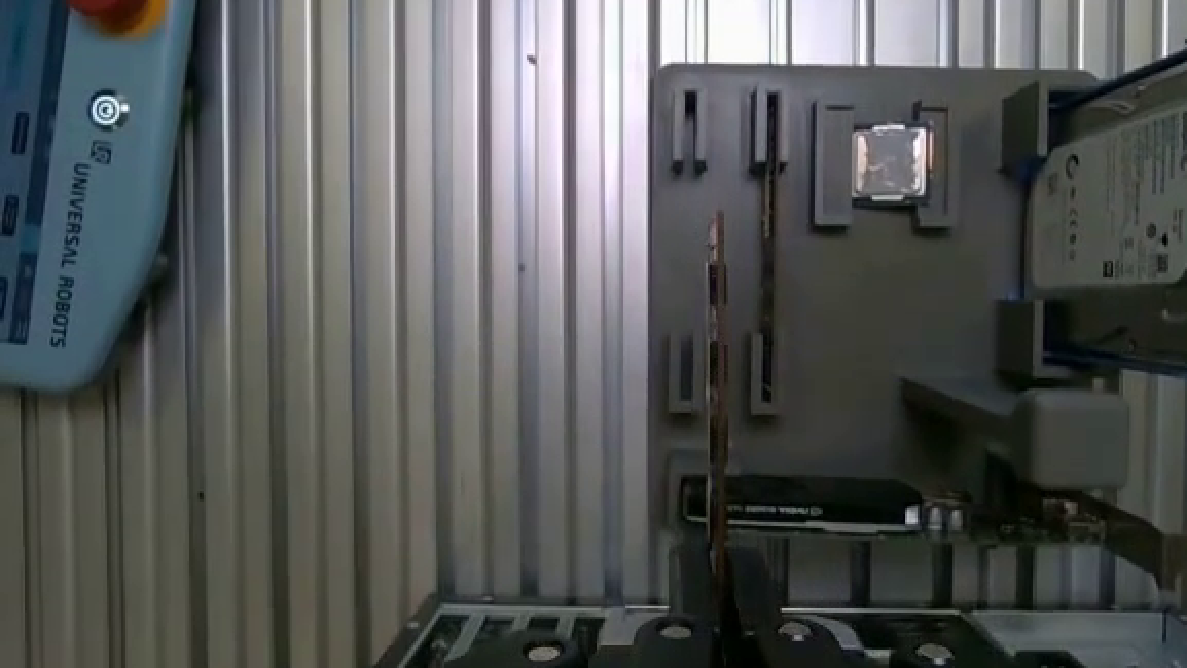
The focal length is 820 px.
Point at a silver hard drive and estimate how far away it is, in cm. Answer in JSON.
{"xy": [1155, 218], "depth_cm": 27.6}
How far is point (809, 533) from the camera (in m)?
0.30
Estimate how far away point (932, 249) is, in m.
0.37
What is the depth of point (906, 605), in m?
0.39
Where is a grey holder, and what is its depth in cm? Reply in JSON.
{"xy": [825, 331], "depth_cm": 37.4}
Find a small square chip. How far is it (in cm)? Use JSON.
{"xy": [889, 163], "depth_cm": 36.3}
